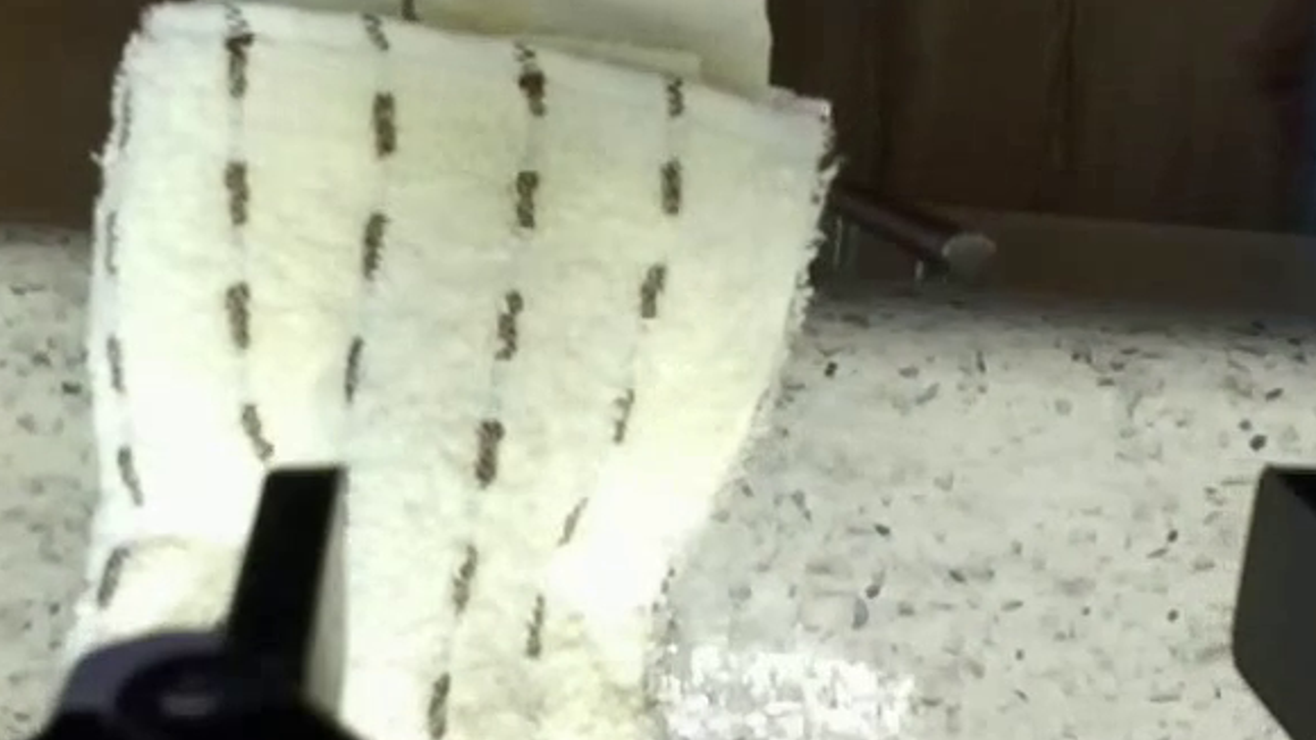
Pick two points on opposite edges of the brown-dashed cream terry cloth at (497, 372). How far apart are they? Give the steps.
Real span ≈ 9.8 cm
Edges: (95, 269), (746, 436)
Span in pixels = √((746 − 95)² + (436 − 269)²) = 672 px
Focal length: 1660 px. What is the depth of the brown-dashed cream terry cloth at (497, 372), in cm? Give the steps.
Depth = focal length × real span ÷ span in pixels = 1660 × 9.8 ÷ 672 = 24.2 cm
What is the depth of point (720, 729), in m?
0.277
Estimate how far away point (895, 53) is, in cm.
110.6
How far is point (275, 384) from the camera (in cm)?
23.8
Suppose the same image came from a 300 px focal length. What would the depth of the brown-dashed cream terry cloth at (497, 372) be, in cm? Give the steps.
Depth = focal length × real span ÷ span in pixels = 300 × 9.8 ÷ 672 = 4.4 cm
